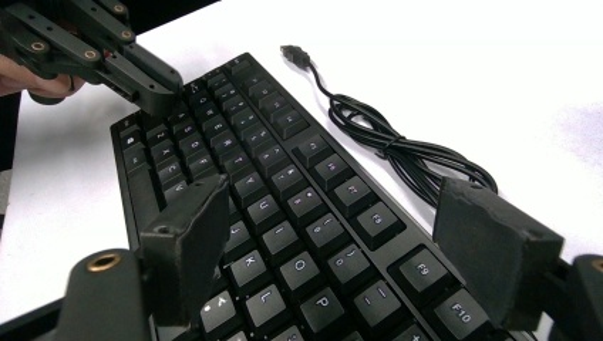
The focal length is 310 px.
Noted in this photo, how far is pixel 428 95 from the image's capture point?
20.9 cm

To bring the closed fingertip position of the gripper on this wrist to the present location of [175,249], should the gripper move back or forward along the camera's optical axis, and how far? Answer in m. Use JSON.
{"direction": "back", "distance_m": 0.046}

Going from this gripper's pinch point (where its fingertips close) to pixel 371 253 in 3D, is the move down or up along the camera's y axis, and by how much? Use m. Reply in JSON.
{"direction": "down", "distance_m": 0.027}

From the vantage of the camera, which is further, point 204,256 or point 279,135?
point 279,135

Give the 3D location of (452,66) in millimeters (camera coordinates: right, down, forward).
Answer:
(110, -77, 222)

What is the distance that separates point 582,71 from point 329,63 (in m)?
0.17

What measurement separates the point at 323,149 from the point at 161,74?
0.11 meters

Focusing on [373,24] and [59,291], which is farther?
[373,24]

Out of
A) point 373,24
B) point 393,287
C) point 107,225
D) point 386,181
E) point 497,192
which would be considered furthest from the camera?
point 373,24

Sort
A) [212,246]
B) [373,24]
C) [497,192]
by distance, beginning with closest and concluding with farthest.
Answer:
[212,246], [497,192], [373,24]

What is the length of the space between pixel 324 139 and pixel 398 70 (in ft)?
0.33

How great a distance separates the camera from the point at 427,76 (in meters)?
0.22

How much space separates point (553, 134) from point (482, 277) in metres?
0.14

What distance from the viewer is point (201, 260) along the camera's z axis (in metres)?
0.08

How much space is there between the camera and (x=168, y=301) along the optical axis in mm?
69

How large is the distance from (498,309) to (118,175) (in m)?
0.22

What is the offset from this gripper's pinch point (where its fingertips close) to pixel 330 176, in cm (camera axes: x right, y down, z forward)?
(0.6, -0.6, 4.4)

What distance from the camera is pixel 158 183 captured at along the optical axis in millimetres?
192

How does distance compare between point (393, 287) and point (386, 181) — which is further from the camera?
point (386, 181)

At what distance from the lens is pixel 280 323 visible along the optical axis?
12.2cm

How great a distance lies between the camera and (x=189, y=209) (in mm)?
77

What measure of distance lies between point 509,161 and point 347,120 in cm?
9.2

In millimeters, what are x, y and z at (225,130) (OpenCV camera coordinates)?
(-49, -27, 202)

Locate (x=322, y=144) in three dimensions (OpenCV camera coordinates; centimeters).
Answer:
(1.2, -1.5, 17.2)

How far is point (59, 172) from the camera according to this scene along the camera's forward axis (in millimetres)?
244

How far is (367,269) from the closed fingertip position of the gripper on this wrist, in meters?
0.04

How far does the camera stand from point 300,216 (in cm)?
14.7
